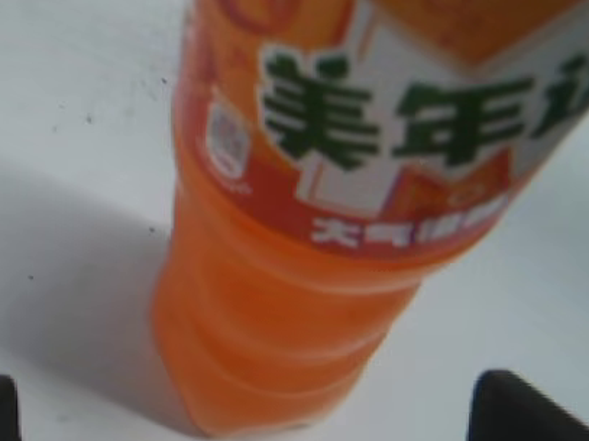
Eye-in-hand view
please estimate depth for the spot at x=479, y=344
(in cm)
23.3 centimetres

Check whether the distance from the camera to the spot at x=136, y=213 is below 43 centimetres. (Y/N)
Y

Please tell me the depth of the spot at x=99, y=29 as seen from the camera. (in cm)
27.3 centimetres

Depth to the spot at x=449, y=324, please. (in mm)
235 millimetres

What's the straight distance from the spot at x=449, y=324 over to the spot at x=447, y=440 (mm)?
37 millimetres

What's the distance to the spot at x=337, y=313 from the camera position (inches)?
5.3 inches

